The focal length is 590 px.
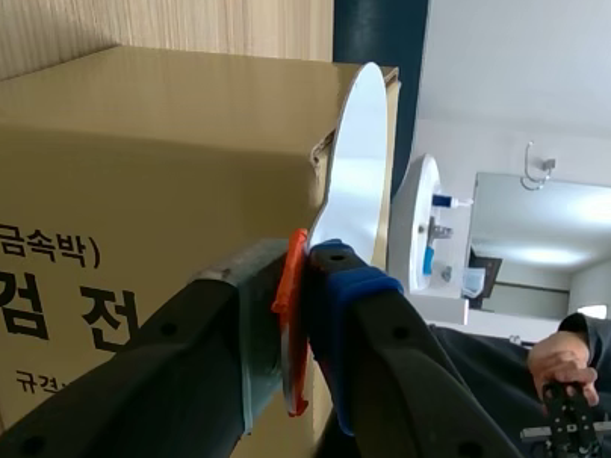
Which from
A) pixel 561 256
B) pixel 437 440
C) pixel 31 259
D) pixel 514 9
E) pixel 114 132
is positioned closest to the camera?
pixel 437 440

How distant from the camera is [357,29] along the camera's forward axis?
1.872 ft

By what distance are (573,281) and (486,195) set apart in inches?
40.16

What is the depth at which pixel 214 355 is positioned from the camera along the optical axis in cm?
8.6

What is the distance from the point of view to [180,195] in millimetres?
132

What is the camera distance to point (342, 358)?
9.3cm

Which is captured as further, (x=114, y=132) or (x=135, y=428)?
(x=114, y=132)

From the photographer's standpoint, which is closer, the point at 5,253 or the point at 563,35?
the point at 5,253

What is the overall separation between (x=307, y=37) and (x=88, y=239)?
1.145 feet

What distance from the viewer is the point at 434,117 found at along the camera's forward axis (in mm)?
2949

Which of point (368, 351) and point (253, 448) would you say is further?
point (253, 448)

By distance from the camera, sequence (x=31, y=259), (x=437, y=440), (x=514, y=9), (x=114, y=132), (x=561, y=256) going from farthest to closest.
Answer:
(x=561, y=256)
(x=514, y=9)
(x=31, y=259)
(x=114, y=132)
(x=437, y=440)

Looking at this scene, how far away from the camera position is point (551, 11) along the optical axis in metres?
1.90

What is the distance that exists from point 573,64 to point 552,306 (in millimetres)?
1561

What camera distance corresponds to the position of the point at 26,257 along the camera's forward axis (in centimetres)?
15.6

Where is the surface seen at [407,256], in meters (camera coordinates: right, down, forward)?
(0.447, 0.120, 2.557)

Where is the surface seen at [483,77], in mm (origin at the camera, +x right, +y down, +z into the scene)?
(748, -635, 2451)

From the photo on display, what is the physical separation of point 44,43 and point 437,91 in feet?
8.59

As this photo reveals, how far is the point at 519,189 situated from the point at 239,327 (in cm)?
298.7

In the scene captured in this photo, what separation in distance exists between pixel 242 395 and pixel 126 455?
0.03m

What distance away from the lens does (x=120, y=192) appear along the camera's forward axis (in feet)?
0.45

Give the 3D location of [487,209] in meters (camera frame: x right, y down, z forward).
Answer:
(0.971, -0.104, 3.090)

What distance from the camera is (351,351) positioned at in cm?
9.0
